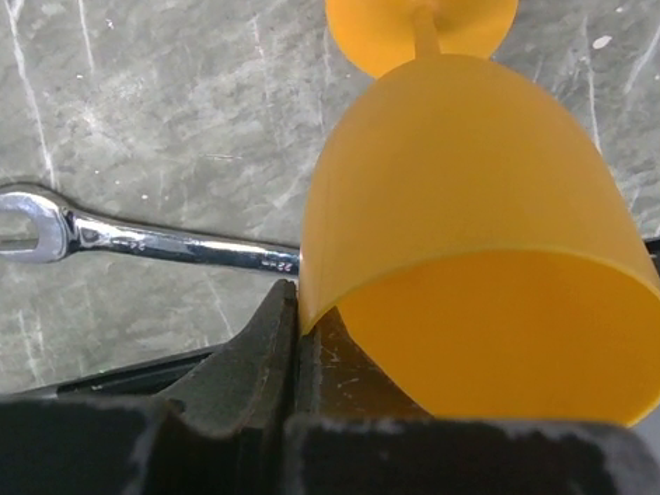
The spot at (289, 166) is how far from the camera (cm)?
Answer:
Roughly 30.6 cm from the viewpoint.
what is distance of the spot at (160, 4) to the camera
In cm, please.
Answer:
That's 25.0 cm.
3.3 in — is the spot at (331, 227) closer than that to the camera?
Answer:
no
